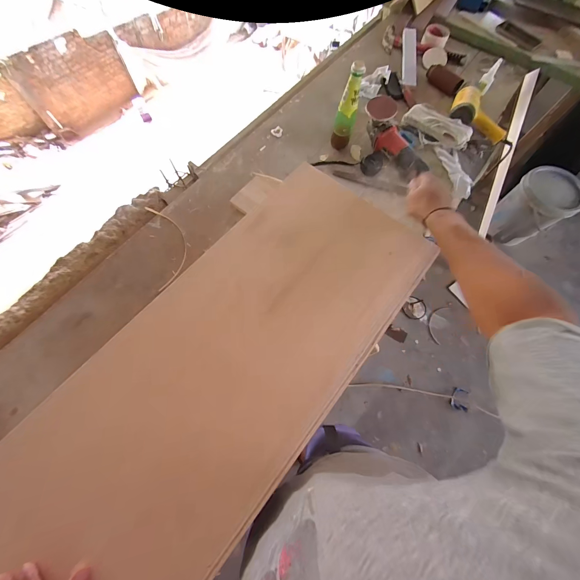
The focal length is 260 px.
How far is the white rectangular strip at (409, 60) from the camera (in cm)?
95.4
